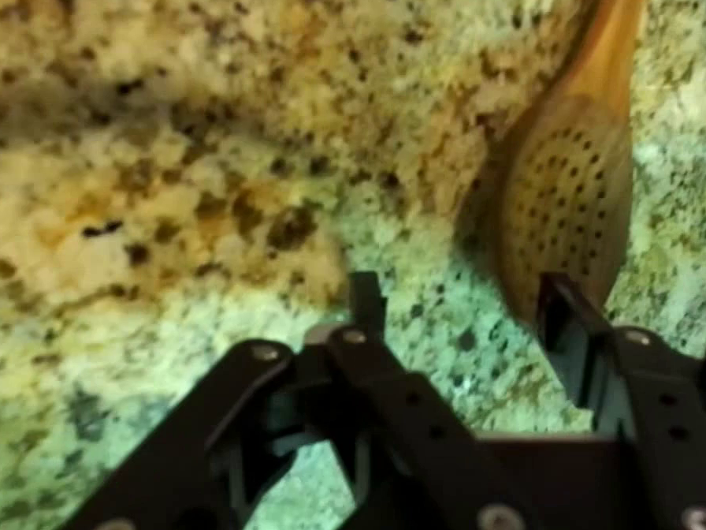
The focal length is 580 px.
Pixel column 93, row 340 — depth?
Depth: 14.4 centimetres.
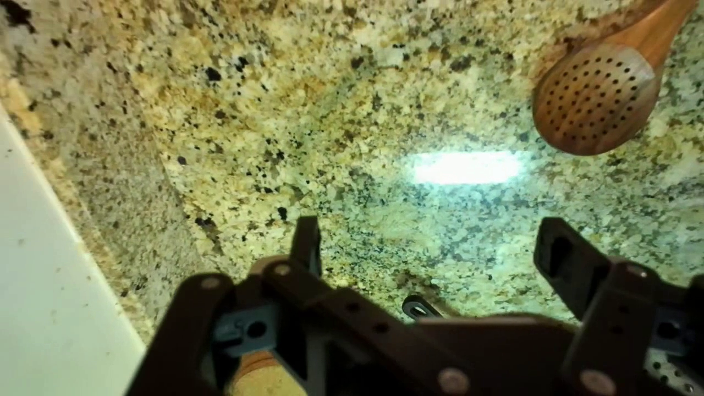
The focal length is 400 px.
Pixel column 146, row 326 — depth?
Depth: 37.3 centimetres.
